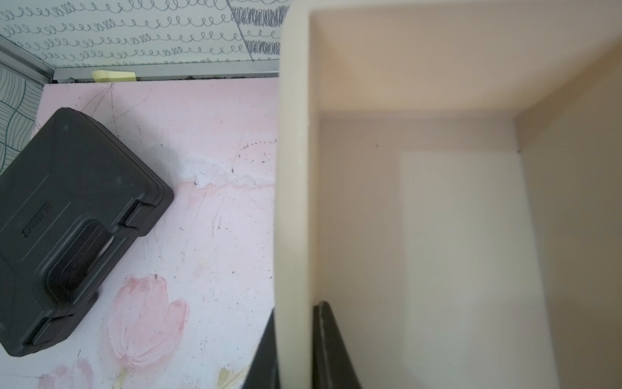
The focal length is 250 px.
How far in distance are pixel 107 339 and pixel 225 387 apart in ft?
0.560

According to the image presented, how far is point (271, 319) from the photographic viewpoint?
86 millimetres

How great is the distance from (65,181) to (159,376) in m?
0.256

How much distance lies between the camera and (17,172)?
0.304m

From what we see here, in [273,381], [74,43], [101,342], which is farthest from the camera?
[74,43]

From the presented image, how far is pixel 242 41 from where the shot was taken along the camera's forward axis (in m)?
0.354

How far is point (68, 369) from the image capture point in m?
0.330

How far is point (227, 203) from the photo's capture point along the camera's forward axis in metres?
0.347

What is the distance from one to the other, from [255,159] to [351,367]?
310 millimetres

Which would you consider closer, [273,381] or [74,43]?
[273,381]

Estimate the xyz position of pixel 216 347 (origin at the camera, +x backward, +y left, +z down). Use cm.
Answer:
(-32.2, 11.8, 17.7)

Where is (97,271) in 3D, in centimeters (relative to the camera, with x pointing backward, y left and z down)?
(-30.3, 26.2, 8.8)

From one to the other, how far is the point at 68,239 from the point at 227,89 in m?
0.270

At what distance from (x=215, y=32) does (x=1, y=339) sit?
1.401ft

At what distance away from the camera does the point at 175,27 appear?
330 mm

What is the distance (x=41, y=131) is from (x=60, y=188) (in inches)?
3.29

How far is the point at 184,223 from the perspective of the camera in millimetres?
347

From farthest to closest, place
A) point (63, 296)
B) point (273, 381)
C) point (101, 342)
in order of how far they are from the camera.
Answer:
point (101, 342), point (63, 296), point (273, 381)

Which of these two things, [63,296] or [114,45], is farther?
[114,45]

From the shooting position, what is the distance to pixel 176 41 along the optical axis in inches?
13.98

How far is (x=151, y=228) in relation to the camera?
343 mm

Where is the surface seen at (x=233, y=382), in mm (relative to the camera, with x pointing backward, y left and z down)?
(-315, 95, 211)
